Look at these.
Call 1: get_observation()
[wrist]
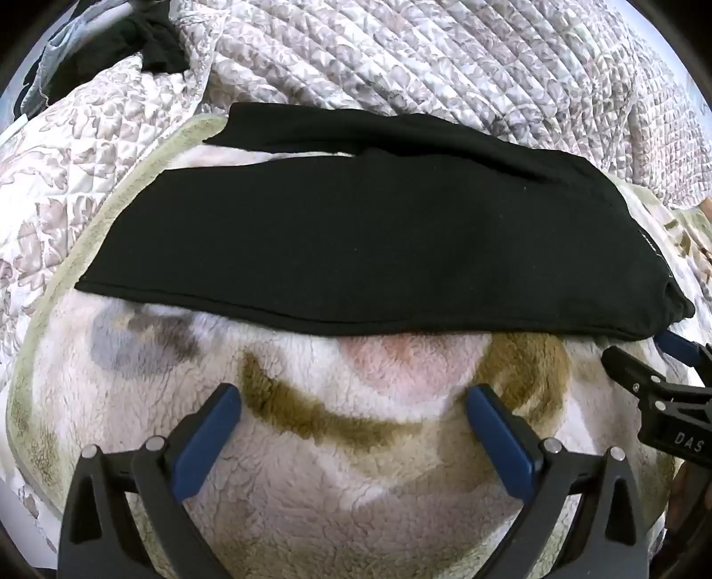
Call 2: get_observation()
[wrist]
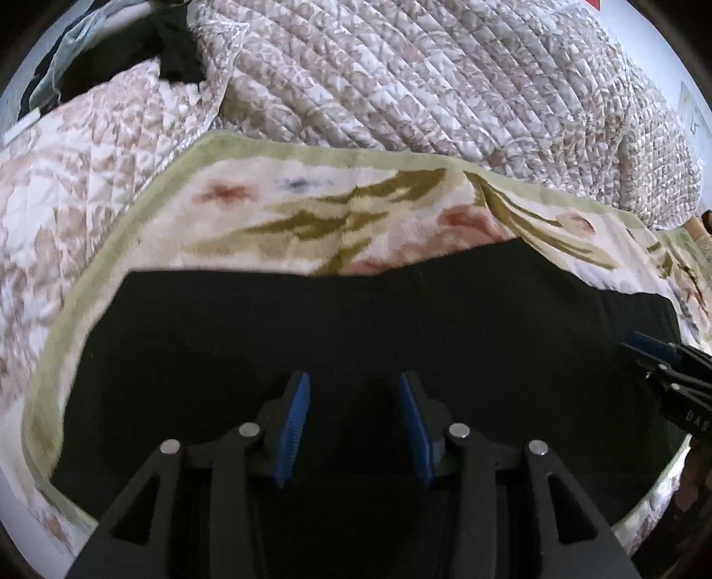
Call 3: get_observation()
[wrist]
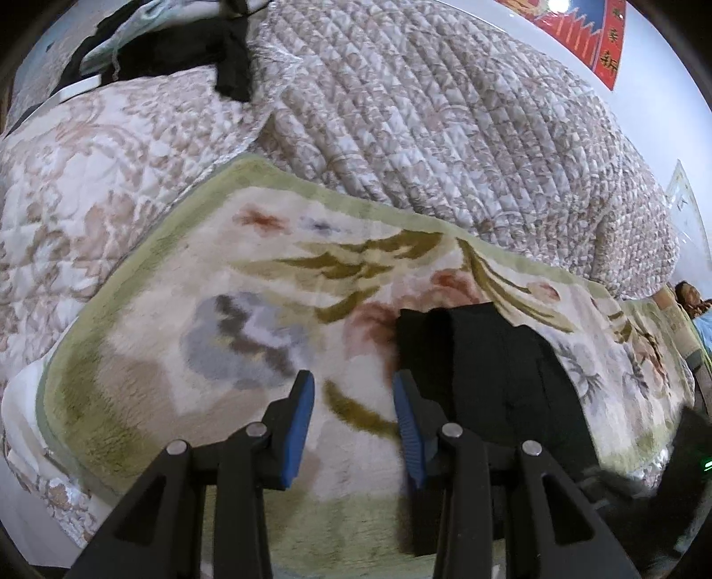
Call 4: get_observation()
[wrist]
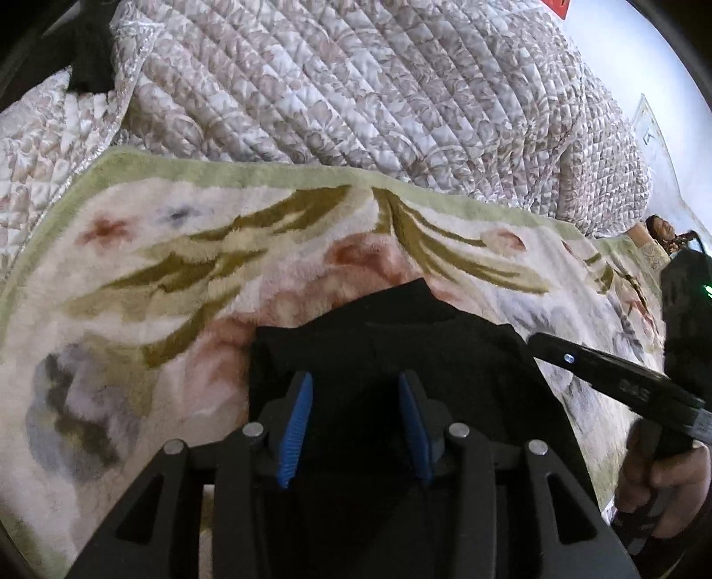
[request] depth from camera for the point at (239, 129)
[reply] The camera is 29.3cm from the point at (239, 129).
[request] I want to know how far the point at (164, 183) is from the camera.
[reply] Depth: 23.5cm.
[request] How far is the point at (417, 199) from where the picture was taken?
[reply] Estimated at 34.3cm.
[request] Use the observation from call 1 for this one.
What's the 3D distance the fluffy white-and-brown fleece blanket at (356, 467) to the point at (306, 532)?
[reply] Estimated: 3.2cm.
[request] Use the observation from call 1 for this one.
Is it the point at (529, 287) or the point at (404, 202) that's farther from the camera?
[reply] The point at (404, 202) is more distant.
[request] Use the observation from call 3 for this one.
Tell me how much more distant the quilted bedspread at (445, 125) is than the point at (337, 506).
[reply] 27.5cm farther.
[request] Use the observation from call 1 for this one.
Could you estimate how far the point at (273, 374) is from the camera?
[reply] Estimated at 11.3cm.
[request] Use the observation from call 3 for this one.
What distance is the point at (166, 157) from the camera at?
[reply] I'd say 21.5cm.
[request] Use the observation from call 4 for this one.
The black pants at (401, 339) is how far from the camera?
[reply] Roughly 14.3cm from the viewpoint.
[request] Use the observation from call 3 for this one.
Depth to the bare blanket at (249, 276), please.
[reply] It's roughly 22.9cm from the lens.
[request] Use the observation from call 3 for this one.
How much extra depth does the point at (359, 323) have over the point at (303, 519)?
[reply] 13.4cm behind.
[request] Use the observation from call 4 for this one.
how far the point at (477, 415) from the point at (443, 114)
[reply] Looks like 41.9cm.
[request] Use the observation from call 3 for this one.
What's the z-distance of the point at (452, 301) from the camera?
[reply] The camera is 28.4cm from the point at (452, 301).
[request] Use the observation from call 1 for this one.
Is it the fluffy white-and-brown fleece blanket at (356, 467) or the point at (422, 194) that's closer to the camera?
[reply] The closer one is the fluffy white-and-brown fleece blanket at (356, 467).
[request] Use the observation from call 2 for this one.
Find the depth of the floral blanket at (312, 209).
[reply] It's about 23.5cm away.
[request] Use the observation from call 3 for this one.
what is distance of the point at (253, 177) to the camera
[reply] Somewhere near 35.6cm.
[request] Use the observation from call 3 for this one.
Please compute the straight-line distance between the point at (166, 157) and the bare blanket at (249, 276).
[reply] Around 17.7cm.
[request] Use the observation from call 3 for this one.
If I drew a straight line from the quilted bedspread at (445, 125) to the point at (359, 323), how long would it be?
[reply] Just about 41.3cm.
